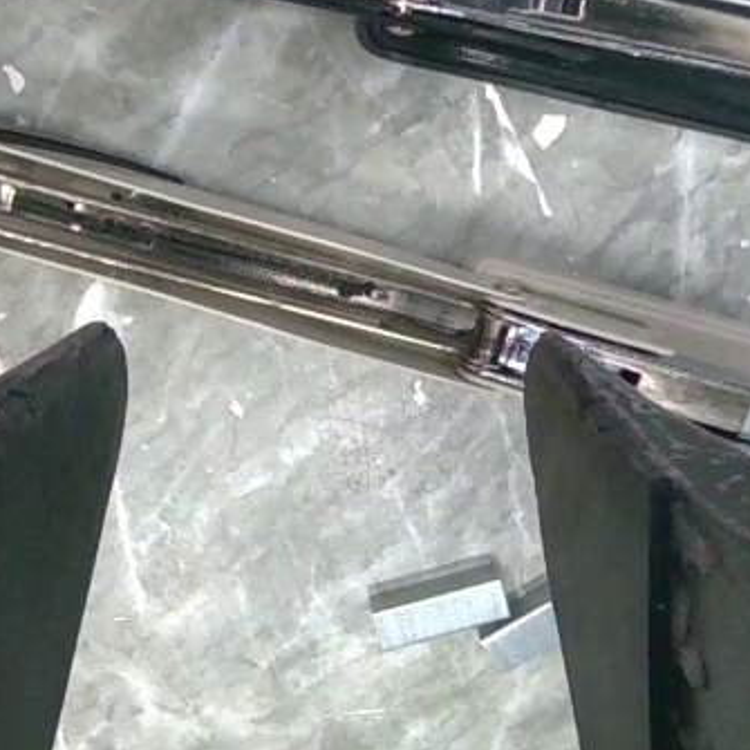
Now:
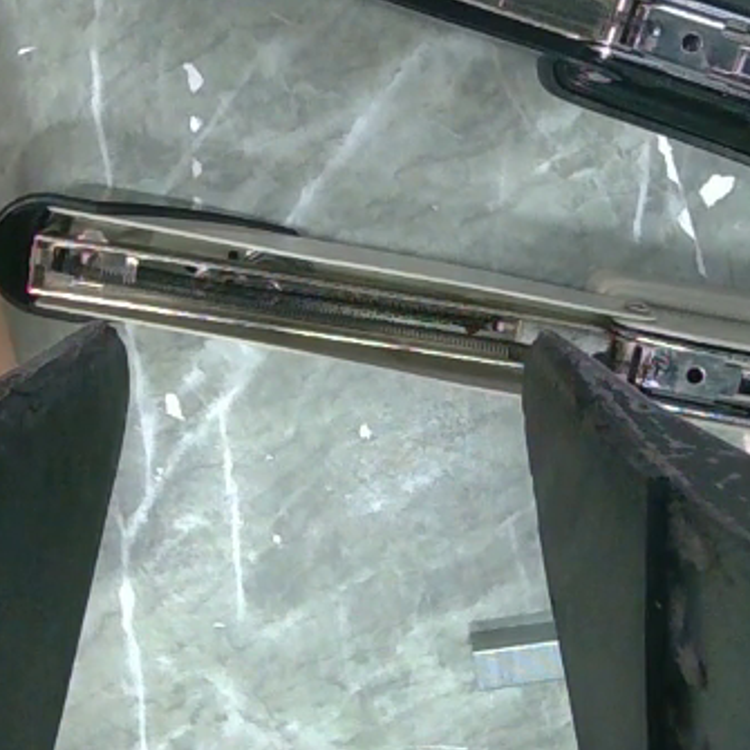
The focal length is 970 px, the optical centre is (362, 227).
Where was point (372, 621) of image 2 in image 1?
[271, 596]
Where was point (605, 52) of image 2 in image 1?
[404, 6]
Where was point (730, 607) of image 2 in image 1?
on the gripper
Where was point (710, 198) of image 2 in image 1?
[544, 139]
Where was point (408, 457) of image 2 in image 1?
[283, 430]
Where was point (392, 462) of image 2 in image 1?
[269, 436]
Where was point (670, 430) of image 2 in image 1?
on the gripper
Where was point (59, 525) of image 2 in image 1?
on the gripper
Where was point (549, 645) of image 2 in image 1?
[446, 598]
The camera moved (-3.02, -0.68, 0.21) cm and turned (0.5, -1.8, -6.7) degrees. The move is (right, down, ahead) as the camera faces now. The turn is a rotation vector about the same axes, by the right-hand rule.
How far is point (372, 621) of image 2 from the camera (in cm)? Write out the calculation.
Same point in image 1: (271, 596)
Lens distortion: small
Corrected for the turn = (271, 596) rotated by (-0.5, 1.8, 6.7) degrees = (258, 593)
Shift in x = 258 - 372 = -114 px
Pixels from centre = 258 - 362 = -104 px
Depth = (focal length * move right - pixels from centre * move ahead) / shift = (970 * (-3.02) - (-104) * 0.21) / (-114) = (-2929.4 - (-21.84)) / (-114) = -2907.56 / (-114) = 25.5 cm
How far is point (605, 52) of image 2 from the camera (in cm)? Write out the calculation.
Same point in image 1: (404, 6)
Lens distortion: small
Corrected for the turn = (404, 6) rotated by (-0.5, 1.8, 6.7) degrees = (459, 23)
Shift in x = 459 - 605 = -146 px
Pixels from centre = 459 - 362 = 97 px
Depth = (focal length * move right - pixels from centre * move ahead) / shift = (970 * (-3.02) - 97 * 0.21) / (-146) = (-2929.4 - 20.37) / (-146) = -2949.77 / (-146) = 20.2 cm
